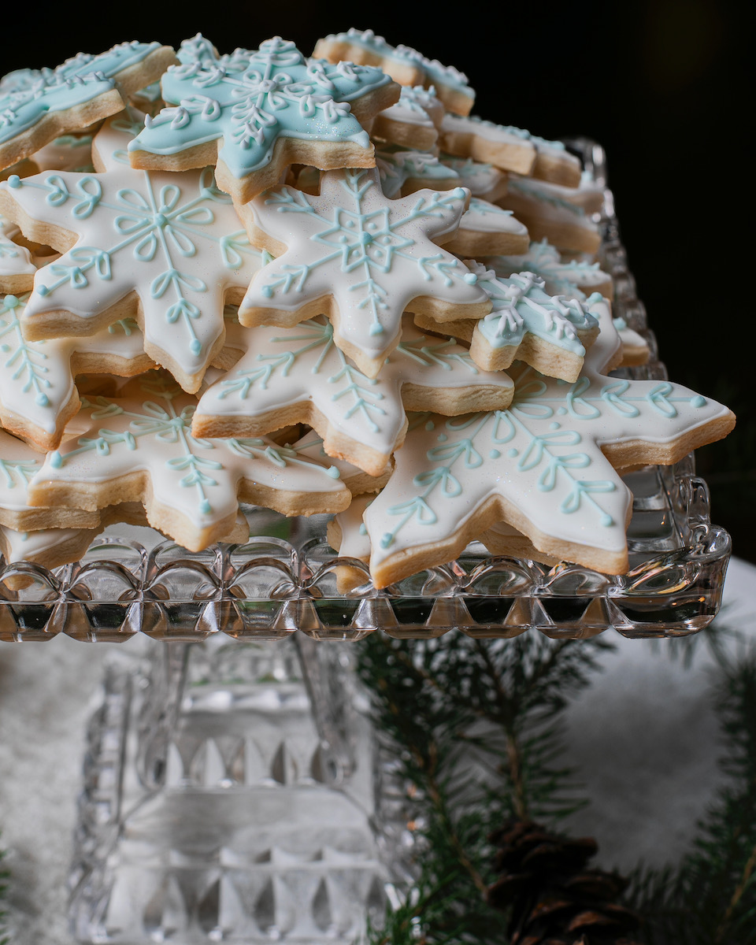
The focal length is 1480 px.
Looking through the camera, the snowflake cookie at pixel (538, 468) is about 37 centimeters away.
